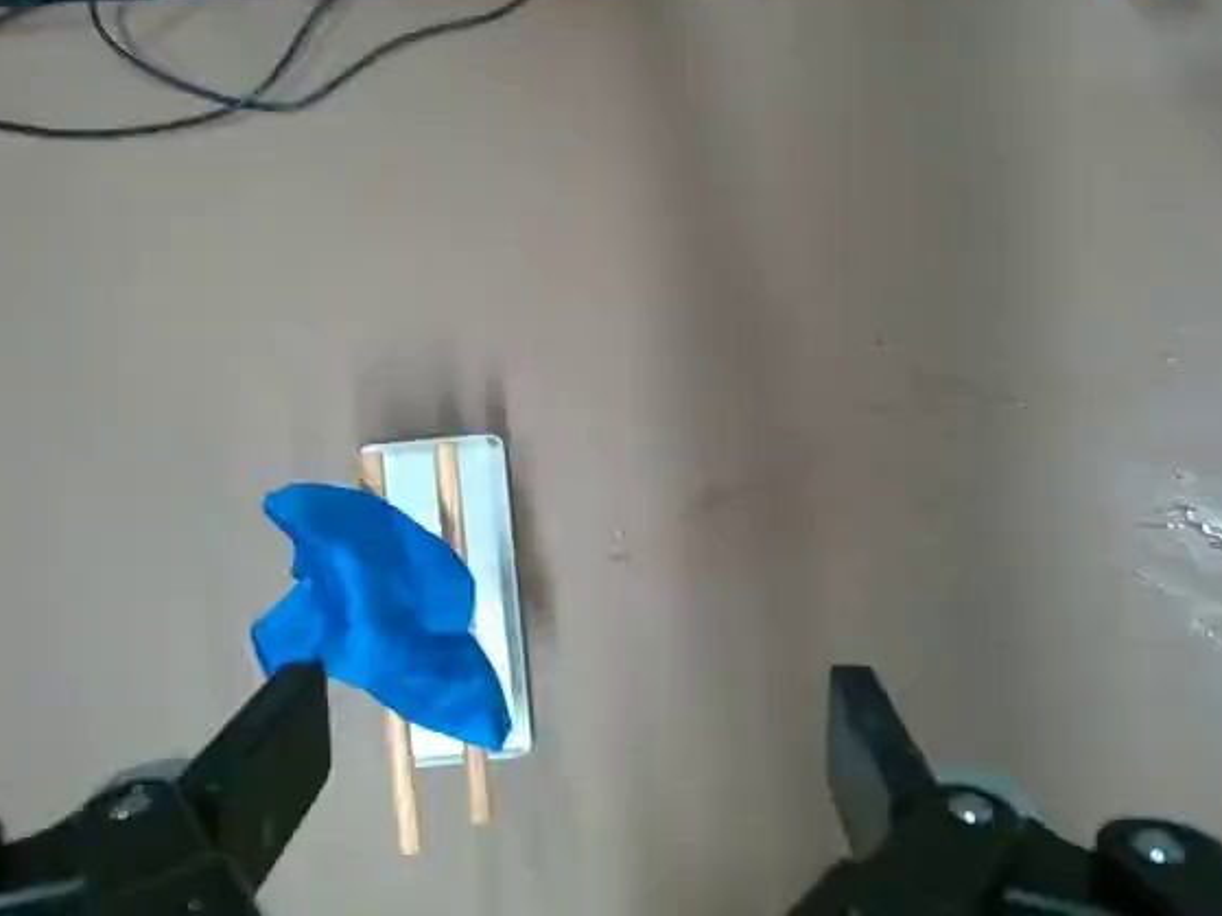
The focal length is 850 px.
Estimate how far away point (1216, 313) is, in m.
0.664
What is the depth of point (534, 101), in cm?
63.7
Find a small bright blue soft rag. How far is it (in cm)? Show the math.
Pixel: (379, 608)
Opposite edges: (361, 686), (418, 525)
Apparent size = sqrt((418 - 361)^2 + (686 - 525)^2) = 171 px
Actual size ≈ 9.1 cm
Distance from the camera = focal length * actual size / apparent size = 850 * 9.1 / 171 = 45.2 cm
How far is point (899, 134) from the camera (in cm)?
65.1
